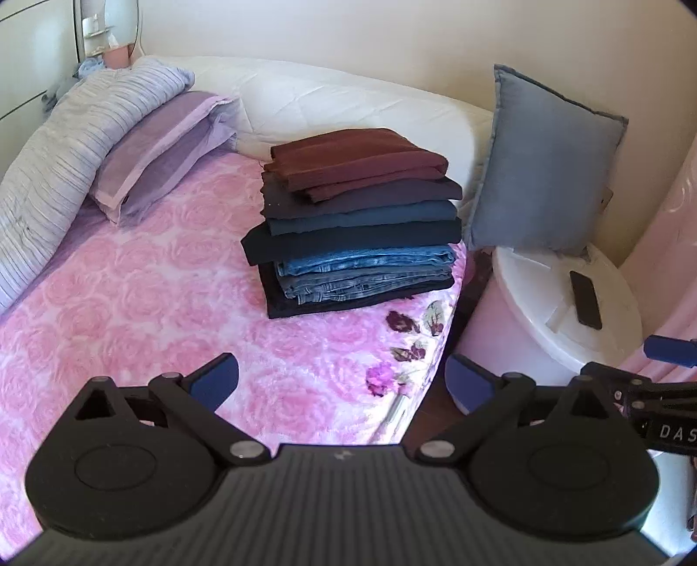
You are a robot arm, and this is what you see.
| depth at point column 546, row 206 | 60.8 cm |
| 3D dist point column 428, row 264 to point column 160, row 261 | 54.2 cm |
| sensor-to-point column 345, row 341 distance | 52.6 cm |
